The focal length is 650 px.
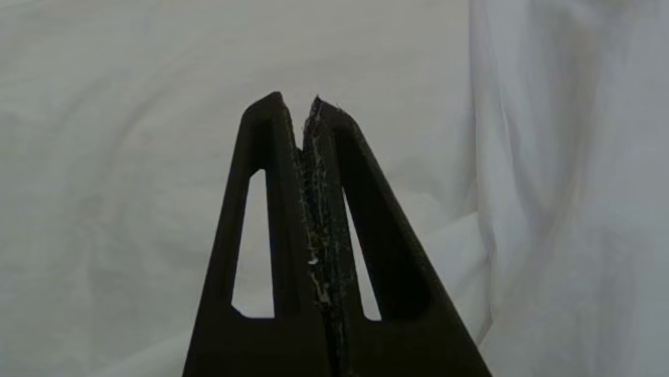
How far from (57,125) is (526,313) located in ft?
0.91

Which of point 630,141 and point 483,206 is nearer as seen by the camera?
point 630,141

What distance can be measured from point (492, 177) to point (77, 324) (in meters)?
0.24

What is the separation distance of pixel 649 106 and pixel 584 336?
0.12 meters

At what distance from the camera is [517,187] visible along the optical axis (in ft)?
1.18

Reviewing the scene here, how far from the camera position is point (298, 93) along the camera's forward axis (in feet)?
1.26

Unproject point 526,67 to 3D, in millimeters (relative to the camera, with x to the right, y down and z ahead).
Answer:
(111, -71, 390)

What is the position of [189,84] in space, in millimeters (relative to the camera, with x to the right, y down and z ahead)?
(-88, -63, 382)

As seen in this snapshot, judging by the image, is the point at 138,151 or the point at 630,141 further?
the point at 138,151

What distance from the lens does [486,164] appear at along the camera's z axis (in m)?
0.37

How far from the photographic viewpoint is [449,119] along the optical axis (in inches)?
15.20

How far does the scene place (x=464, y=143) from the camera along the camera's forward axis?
1.258 feet

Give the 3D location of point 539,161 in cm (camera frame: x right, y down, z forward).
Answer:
(10.8, -1.5, 36.0)

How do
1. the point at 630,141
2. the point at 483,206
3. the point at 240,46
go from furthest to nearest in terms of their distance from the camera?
the point at 240,46 > the point at 483,206 > the point at 630,141

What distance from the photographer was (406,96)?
390 mm

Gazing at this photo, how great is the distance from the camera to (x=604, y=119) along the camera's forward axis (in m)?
0.33

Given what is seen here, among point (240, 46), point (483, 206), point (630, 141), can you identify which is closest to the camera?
point (630, 141)

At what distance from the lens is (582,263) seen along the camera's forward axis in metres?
0.32

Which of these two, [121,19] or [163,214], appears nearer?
[163,214]

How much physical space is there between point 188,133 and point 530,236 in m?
0.20

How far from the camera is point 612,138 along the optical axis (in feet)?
1.08

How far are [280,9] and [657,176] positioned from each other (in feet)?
0.77

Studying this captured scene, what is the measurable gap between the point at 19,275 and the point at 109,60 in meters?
0.14
